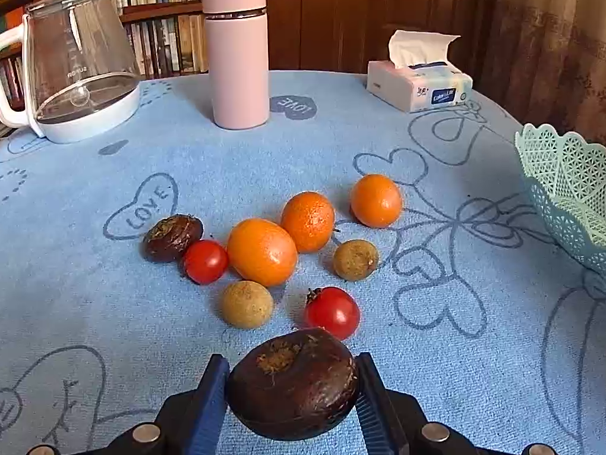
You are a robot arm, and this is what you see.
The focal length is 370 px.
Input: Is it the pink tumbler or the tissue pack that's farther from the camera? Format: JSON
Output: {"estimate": "tissue pack"}
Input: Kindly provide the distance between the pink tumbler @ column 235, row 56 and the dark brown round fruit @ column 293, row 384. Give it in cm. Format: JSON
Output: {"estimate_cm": 33.3}
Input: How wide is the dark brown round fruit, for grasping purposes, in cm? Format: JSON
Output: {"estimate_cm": 3.9}
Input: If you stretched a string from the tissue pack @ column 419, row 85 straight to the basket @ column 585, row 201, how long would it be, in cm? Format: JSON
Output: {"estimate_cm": 24.4}
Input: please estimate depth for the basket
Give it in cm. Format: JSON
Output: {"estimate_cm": 30.1}
